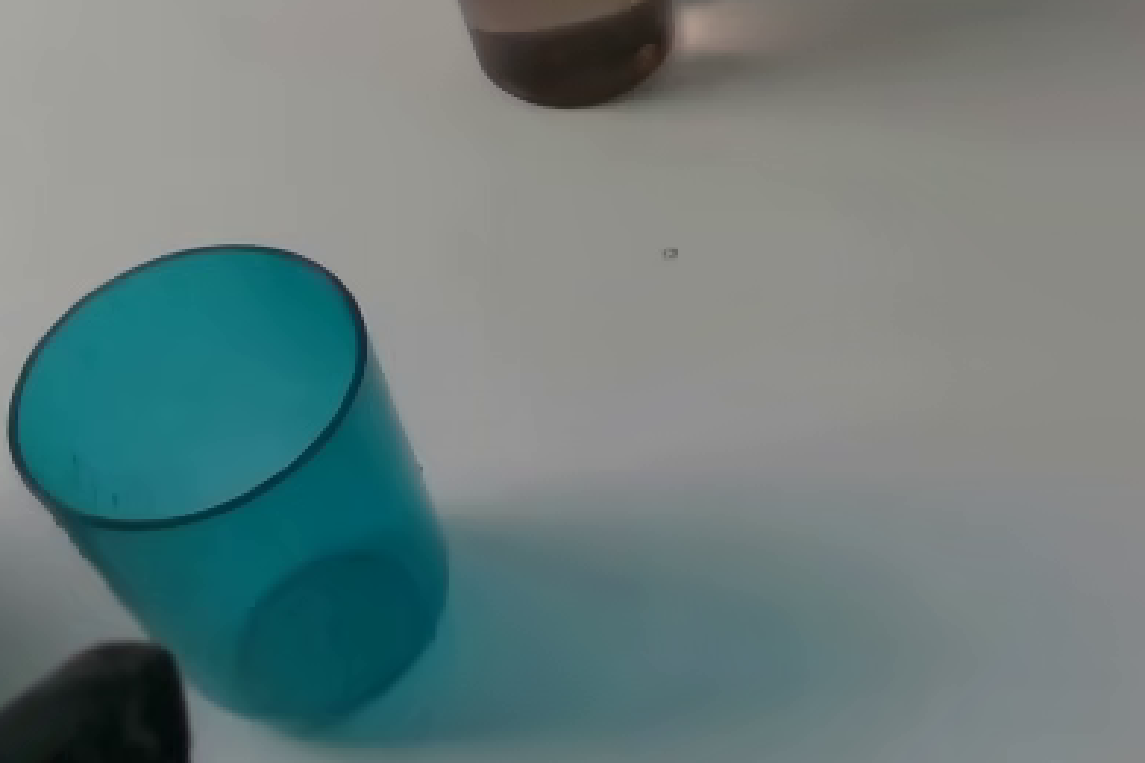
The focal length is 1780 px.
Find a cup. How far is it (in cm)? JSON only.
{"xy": [209, 438], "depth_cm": 39.8}
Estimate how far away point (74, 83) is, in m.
0.529
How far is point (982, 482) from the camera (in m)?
0.432
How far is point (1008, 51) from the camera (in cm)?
52.4
